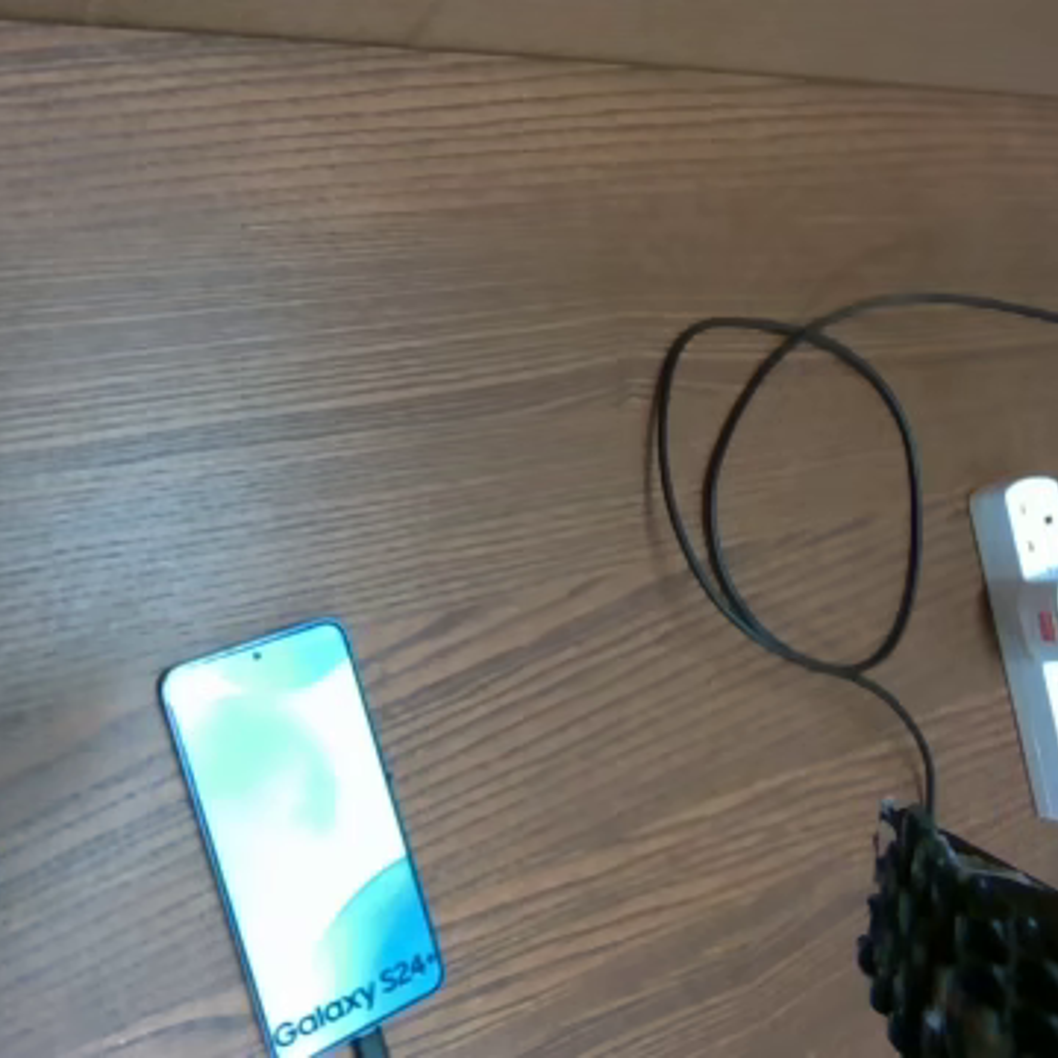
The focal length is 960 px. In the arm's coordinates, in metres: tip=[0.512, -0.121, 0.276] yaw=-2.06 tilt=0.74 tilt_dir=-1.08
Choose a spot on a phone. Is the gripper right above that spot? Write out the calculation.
Phone: pixel (268, 718)
Spot straight below the gripper: (66, 717)
Error right in the image ≈ 0.072 m
Error up in the image ≈ -0.001 m
Image right, in the arm's axes = (cos(yaw), sin(yaw)) = (cos(-2.06), sin(-2.06)) = (-0.470, -0.883)
Image up, in the arm's axes = (-sin(yaw), cos(yaw)) = (0.883, -0.470)
Move = error right × image right + error up × image up = 0.072 × (-0.470, -0.883) + (-0.001) × (0.883, -0.470) = (-0.035, -0.063) m
New position = tip + move = (0.512, -0.121) + (-0.035, -0.063) = (0.477, -0.184) m
Distance to move = √((-0.035)² + (-0.063)²) = 0.072 m
Lined up (within 0.02 m)? 0.072 ≥ 0.02, so no
